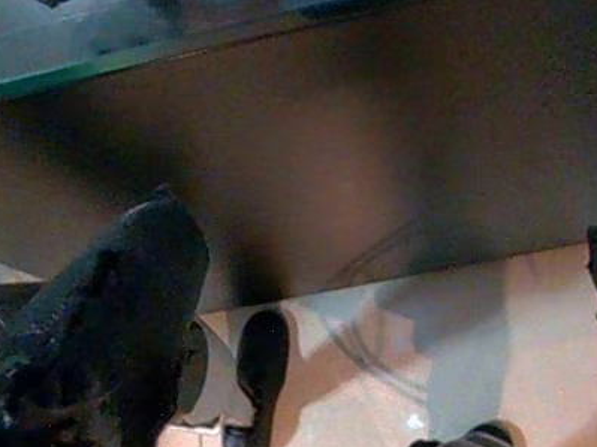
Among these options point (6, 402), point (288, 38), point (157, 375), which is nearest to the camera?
point (6, 402)

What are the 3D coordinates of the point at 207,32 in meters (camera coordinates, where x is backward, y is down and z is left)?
(-0.293, -0.094, 0.044)

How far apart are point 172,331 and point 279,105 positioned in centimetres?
28.4

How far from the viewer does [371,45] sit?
0.314m

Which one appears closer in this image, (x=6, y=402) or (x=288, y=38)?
(x=6, y=402)

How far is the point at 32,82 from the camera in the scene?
0.322m

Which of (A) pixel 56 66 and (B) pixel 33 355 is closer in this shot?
(B) pixel 33 355

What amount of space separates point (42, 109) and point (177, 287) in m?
0.294

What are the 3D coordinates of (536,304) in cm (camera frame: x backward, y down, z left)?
(-69.8, 9.5, -28.0)

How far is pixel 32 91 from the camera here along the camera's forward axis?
329 mm

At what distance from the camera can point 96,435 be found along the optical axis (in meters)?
0.071

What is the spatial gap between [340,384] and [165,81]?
1.700 feet

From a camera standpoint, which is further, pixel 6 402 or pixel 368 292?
pixel 368 292

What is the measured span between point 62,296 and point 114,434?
0.017 meters

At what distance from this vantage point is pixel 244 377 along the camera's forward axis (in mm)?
731

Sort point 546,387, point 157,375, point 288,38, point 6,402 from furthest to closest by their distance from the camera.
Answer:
point 546,387, point 288,38, point 157,375, point 6,402

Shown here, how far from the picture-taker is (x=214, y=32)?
0.963 ft

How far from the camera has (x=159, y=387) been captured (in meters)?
0.083

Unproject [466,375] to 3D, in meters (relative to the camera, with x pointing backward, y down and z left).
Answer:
(-0.700, 0.177, -0.195)

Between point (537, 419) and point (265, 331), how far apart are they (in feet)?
1.082

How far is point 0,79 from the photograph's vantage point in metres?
0.321

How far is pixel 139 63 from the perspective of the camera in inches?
12.25

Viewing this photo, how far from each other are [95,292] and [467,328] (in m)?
0.691
